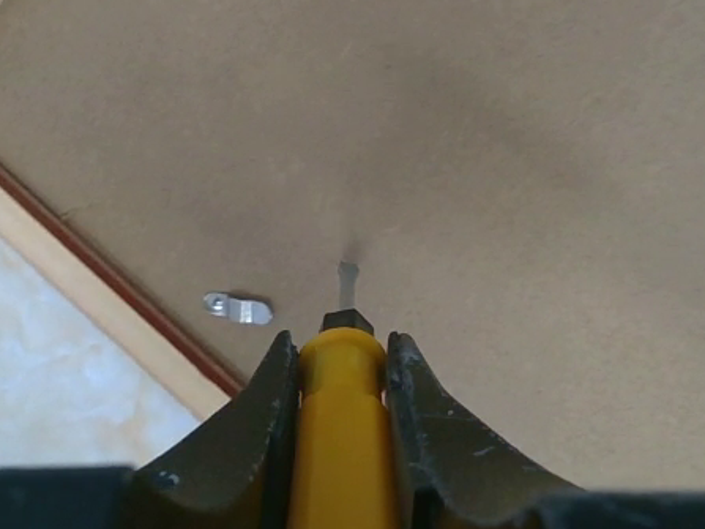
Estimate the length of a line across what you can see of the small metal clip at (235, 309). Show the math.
Physical size ≈ 2.3 cm
Edge pixels: (204, 302), (272, 317)
Size in pixels = √((272 − 204)² + (317 − 302)²) = 70 px
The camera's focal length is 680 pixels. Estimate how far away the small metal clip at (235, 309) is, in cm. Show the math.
Depth = focal length × physical size / size in pixels = 680 × 2.3 / 70 = 22.3 cm
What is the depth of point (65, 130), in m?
0.218
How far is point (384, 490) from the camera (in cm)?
9.8
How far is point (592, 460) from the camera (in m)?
0.200
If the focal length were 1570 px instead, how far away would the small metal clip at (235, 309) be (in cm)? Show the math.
Depth = focal length × physical size / size in pixels = 1570 × 2.3 / 70 = 51.6 cm
